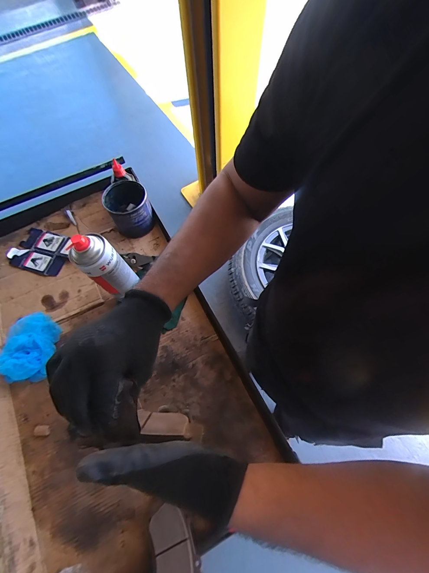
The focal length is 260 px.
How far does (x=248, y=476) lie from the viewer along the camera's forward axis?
0.241 metres

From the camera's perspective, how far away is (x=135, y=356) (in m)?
0.275

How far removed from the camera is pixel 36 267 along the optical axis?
0.640 meters

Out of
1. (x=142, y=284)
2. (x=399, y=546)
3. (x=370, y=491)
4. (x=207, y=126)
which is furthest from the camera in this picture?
(x=207, y=126)

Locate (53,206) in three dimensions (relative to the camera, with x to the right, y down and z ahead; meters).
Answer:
(-0.436, -0.216, 0.709)

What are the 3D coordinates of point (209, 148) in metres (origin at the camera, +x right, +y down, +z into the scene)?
(-0.030, -0.828, 1.571)

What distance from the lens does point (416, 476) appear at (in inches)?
9.74

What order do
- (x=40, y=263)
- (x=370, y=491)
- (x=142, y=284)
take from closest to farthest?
(x=370, y=491) < (x=142, y=284) < (x=40, y=263)

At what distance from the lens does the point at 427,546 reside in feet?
0.670

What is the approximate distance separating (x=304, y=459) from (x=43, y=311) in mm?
1009

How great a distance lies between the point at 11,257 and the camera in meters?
0.652

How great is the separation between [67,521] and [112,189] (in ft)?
2.139

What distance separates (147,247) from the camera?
26.10 inches

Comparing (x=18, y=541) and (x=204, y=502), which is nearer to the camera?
(x=204, y=502)

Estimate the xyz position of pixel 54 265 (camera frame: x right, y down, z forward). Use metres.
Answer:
(-0.388, -0.051, 0.634)

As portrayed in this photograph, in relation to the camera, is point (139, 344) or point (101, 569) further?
point (101, 569)

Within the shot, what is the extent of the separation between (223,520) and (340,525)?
0.096 metres

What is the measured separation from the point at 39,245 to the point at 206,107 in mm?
1147

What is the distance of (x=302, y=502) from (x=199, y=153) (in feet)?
5.454

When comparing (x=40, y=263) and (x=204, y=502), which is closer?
(x=204, y=502)

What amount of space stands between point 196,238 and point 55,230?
0.525m

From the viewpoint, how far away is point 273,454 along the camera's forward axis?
18.63 inches

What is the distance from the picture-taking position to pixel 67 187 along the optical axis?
0.761 m
